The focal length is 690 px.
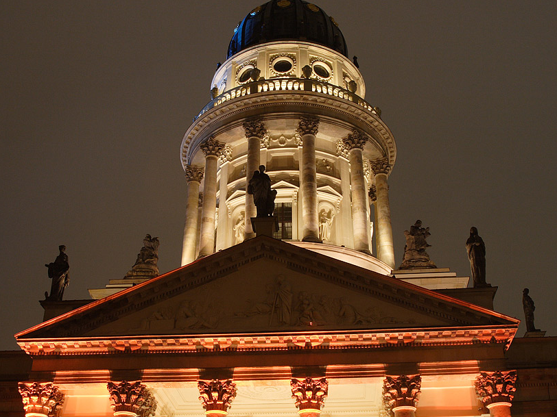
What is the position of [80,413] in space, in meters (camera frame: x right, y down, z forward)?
(-7.52, 7.79, 26.24)

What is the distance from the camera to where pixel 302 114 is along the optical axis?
41.8 m

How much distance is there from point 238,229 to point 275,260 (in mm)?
15952

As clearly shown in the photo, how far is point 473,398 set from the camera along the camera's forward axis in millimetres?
25010

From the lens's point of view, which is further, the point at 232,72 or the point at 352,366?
the point at 232,72

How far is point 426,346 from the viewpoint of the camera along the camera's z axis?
2384 centimetres

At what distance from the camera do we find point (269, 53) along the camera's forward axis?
46.1 metres

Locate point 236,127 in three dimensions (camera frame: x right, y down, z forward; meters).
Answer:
(-2.57, -5.02, 42.82)

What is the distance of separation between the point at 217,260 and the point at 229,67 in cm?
2495

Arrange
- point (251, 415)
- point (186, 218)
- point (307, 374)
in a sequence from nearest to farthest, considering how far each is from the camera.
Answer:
point (307, 374)
point (251, 415)
point (186, 218)

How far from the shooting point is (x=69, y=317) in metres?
24.9

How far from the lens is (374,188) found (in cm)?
4574

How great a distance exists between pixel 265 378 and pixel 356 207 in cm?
1738

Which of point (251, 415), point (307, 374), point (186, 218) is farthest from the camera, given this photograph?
point (186, 218)

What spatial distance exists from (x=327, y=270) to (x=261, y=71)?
23.5m

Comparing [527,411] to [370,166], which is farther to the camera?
[370,166]

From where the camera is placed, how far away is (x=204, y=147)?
4306cm

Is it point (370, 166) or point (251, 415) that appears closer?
point (251, 415)

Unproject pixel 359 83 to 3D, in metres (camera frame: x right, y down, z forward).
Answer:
(5.66, -8.81, 48.31)

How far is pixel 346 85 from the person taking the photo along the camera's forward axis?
46.3m

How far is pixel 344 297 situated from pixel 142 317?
7.33m

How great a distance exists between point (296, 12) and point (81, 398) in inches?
1246

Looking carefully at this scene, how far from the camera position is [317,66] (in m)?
45.7
